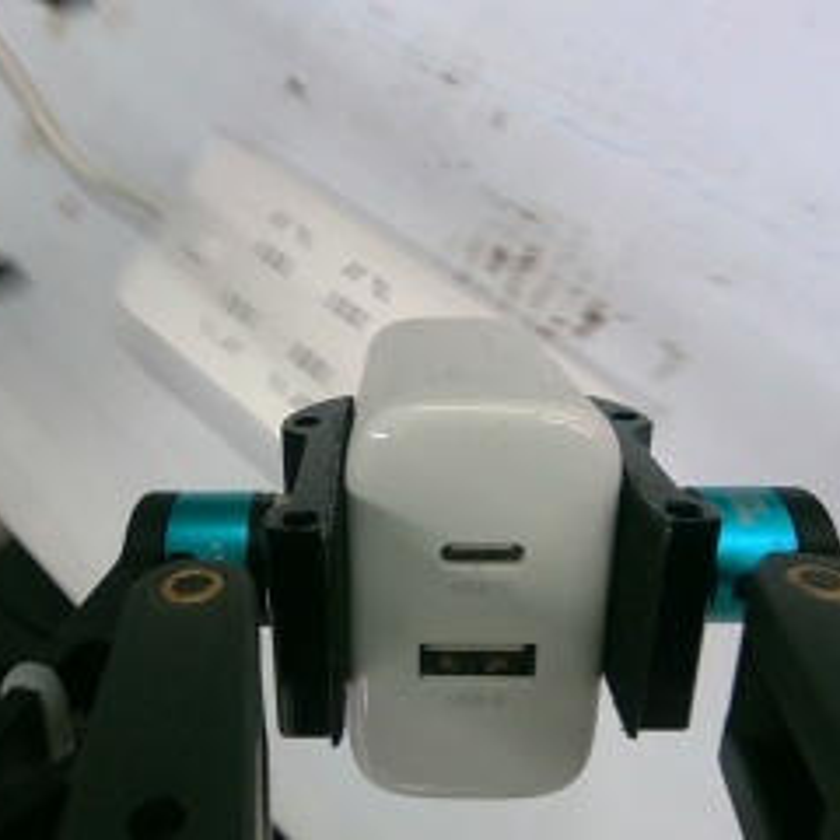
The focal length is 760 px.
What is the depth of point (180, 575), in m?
0.074
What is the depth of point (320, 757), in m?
0.307
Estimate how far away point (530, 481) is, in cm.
8.4
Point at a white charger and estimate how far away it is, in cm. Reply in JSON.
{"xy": [481, 456], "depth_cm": 8.4}
